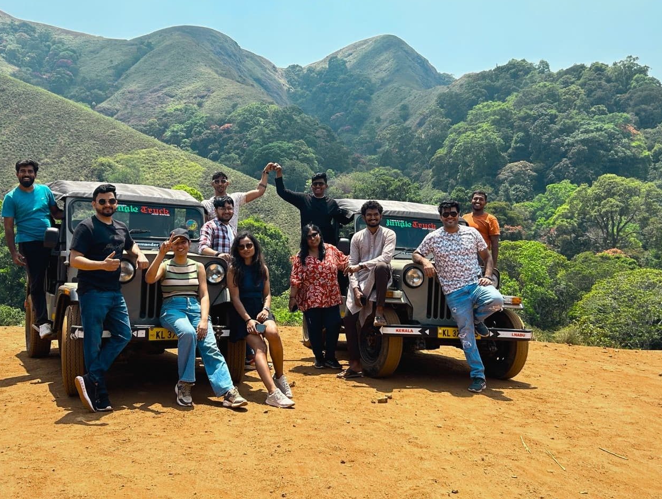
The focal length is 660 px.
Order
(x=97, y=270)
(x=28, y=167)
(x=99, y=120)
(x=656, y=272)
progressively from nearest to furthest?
(x=97, y=270) < (x=28, y=167) < (x=656, y=272) < (x=99, y=120)

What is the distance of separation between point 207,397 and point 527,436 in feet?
9.99

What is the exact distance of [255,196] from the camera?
848 cm

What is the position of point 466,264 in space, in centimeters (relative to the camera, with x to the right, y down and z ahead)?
(150, 17, 732)

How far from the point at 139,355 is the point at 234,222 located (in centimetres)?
248

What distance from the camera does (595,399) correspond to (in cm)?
737

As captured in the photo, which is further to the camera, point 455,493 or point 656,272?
point 656,272

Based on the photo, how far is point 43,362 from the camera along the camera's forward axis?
8.36 meters

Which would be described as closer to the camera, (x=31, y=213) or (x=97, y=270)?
(x=97, y=270)

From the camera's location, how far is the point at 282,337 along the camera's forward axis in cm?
1132

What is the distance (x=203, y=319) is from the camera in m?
6.25

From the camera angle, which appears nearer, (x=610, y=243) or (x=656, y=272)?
(x=656, y=272)

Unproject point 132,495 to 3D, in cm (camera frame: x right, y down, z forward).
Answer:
(-121, 150, 405)

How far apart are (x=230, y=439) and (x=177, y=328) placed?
140cm

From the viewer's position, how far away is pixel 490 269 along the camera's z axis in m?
7.57

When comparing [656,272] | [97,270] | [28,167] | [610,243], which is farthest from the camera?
[610,243]

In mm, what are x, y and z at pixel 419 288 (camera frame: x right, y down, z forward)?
(1032, 460, 7713)

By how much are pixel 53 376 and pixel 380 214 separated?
162 inches

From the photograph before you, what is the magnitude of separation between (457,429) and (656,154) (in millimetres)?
83438

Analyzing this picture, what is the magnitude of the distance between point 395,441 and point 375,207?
3233mm

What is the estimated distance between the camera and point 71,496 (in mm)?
3996

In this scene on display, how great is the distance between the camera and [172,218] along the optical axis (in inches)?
317

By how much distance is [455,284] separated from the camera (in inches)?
288
